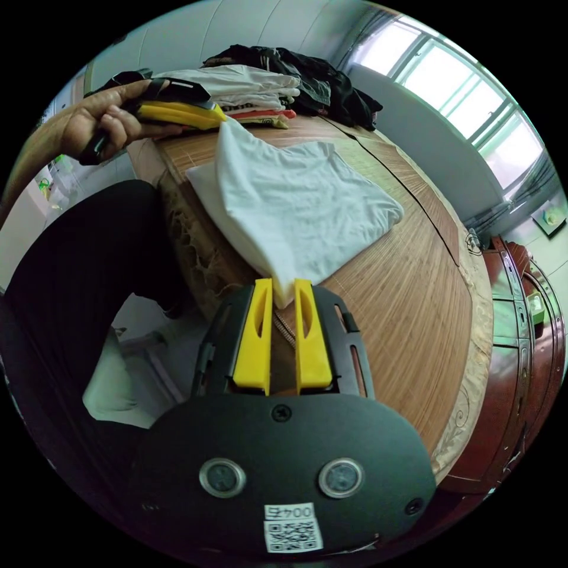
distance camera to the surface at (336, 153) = 38.2 centimeters.
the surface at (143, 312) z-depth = 67.6 centimeters.
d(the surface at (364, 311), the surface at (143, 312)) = 98.8 centimeters.
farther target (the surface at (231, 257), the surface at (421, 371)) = The surface at (421, 371).
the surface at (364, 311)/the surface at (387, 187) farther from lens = The surface at (387, 187).
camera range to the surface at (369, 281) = 29.8 centimeters.
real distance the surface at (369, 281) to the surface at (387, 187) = 49.0 centimeters.
